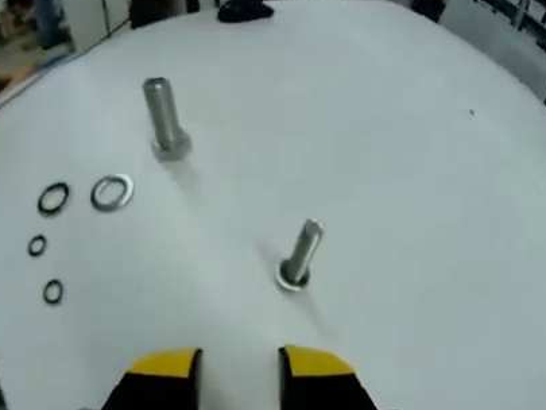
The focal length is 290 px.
The distance between the lens and the point at x=250, y=192 is 201 millimetres.
The distance between the lens and the point at x=51, y=262 is 151 millimetres.
The distance between the lens and the point at x=174, y=306 is 148 millimetres.
The distance between the lens and the point at x=165, y=324 is 141 millimetres.
The distance between the lens and the point at x=336, y=166 is 225 millimetres.
The distance between the lens and the point at x=109, y=142 is 222 millimetres.
